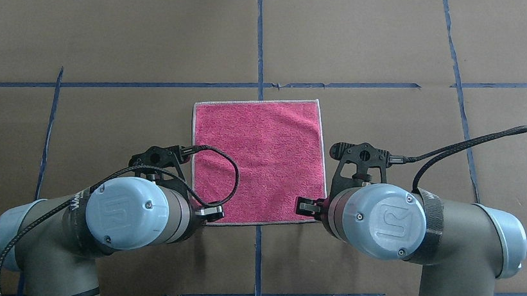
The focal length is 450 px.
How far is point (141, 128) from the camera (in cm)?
86.2
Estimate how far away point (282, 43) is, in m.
0.93
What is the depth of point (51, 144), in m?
0.85
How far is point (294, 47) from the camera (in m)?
0.93
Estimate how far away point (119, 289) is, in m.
0.76
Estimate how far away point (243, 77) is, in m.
0.90
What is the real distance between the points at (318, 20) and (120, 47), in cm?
41.6
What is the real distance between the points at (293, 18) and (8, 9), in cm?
60.5
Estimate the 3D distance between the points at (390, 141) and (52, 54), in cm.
70.1
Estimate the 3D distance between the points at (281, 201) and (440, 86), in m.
0.40
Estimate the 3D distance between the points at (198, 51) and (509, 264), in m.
0.68
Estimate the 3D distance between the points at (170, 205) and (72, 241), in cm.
11.0
